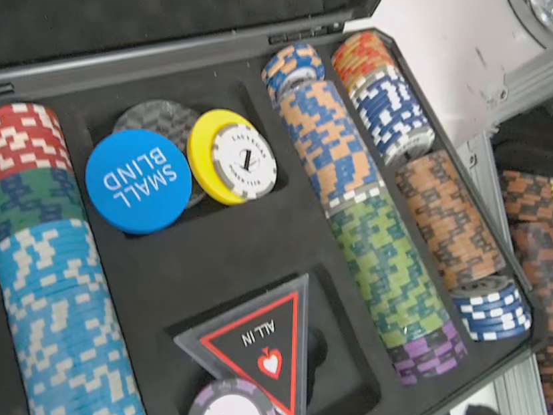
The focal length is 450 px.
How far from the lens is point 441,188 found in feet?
0.904

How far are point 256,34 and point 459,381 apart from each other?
0.204m

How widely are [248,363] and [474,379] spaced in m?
0.125

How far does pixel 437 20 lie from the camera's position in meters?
0.433

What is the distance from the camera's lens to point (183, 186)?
216 millimetres

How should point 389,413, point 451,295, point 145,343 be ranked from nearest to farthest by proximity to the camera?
point 145,343 → point 389,413 → point 451,295

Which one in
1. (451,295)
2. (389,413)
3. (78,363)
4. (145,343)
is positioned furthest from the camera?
(451,295)

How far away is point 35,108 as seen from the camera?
18.5 centimetres

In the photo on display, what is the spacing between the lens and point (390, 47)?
1.054 ft

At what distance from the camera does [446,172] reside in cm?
27.9

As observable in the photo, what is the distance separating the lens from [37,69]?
198mm

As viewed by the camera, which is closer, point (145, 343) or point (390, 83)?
point (145, 343)

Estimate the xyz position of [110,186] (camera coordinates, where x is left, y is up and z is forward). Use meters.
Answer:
(0.076, 0.009, 0.197)

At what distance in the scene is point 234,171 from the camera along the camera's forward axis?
0.230 meters

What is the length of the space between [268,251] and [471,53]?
31.2 centimetres

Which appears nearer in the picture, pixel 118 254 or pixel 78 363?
pixel 78 363

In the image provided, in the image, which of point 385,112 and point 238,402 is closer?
point 238,402

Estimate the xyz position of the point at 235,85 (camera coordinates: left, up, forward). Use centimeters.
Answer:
(2.4, 6.6, 25.6)

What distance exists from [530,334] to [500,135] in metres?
0.139

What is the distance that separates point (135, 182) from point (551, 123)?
12.17 inches

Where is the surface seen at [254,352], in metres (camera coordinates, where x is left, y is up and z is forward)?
(0.012, -0.061, 0.213)

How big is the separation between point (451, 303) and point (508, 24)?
33.1cm

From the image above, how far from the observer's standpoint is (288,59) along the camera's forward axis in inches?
10.47
